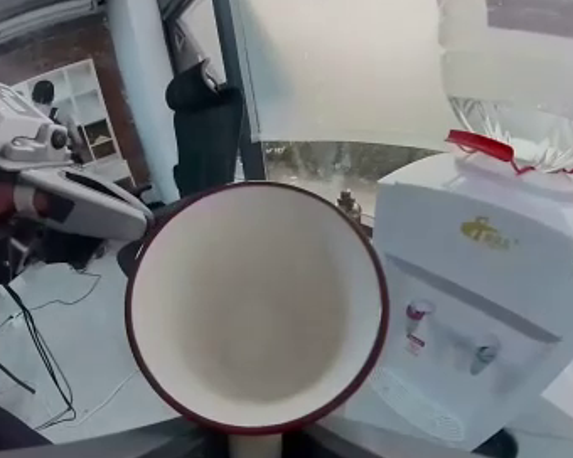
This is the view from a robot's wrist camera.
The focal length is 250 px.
In the real scene, the surface at (101, 287) and the surface at (487, 310) are separated by 88.7 inches, point to point.
When the surface at (110, 310) and the surface at (487, 310) are compared by distance to the camera, the closer is the surface at (487, 310).
The surface at (101, 287) sits 66.5 inches from the camera.
The surface at (455, 239) lies at roughly 10.6 inches from the camera.
Measured from the camera, the closer of the surface at (154, 366) and the surface at (88, 113) is the surface at (154, 366).
